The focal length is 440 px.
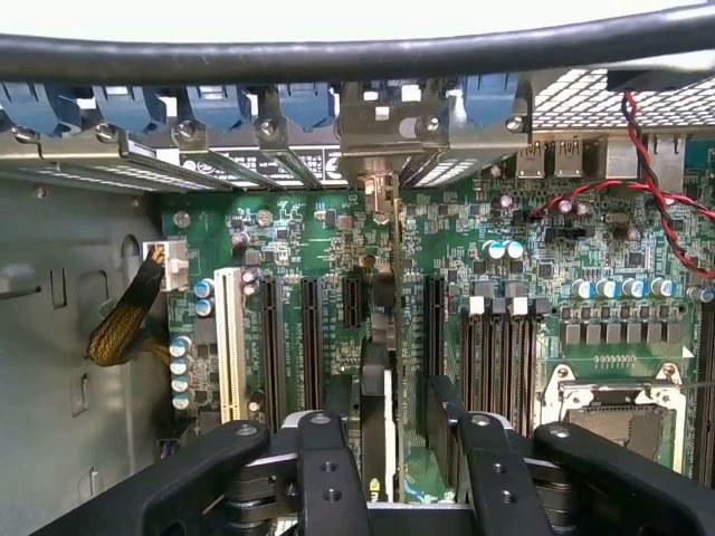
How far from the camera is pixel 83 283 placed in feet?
0.559

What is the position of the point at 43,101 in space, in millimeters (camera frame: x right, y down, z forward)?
(-68, -37, 94)

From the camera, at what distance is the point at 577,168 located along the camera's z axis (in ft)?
0.659

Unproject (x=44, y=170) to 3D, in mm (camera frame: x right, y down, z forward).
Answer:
(-89, -29, 124)

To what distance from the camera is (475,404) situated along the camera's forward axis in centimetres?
22.6

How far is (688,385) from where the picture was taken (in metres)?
0.219

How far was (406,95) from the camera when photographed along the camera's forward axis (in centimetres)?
10.7

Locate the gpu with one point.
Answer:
[379, 391]

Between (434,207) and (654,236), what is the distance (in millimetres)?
112

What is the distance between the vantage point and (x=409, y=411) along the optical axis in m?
0.227

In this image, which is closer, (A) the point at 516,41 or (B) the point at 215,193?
(A) the point at 516,41

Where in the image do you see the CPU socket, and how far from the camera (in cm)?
(620,413), 22.6 cm

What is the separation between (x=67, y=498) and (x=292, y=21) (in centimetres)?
18.0

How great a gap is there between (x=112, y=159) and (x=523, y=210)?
170mm

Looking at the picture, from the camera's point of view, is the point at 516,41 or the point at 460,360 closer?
the point at 516,41

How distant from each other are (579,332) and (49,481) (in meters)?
0.232

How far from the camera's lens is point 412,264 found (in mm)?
222

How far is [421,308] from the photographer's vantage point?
0.733 ft

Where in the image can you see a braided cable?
[122, 324]

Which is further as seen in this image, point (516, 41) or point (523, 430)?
point (523, 430)
